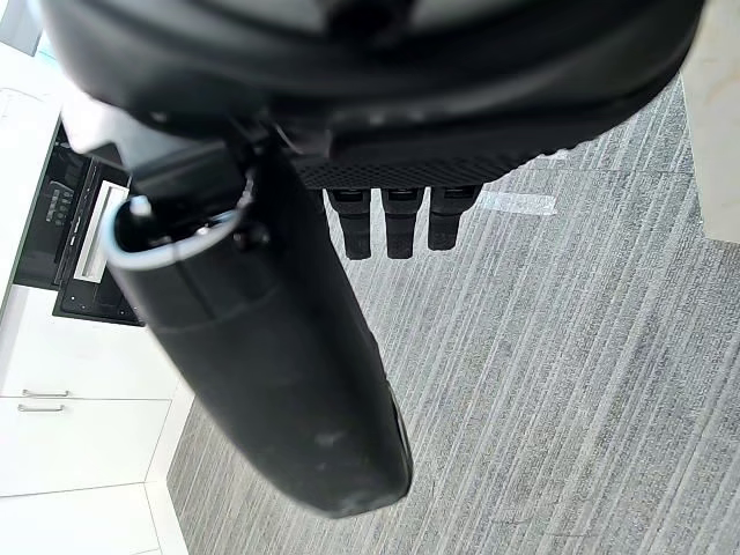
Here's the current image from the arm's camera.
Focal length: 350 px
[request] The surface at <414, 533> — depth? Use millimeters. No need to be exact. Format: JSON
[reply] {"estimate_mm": 745}
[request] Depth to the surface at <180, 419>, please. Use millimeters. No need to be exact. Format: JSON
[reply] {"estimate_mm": 1645}
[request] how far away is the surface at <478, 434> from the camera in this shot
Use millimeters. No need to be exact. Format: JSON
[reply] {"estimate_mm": 690}
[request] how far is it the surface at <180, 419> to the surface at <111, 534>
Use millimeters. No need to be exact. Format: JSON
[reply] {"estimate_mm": 480}
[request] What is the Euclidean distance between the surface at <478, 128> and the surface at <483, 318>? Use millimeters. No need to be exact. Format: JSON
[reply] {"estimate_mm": 699}
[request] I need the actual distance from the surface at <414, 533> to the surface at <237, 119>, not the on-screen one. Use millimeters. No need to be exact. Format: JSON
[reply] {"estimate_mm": 901}
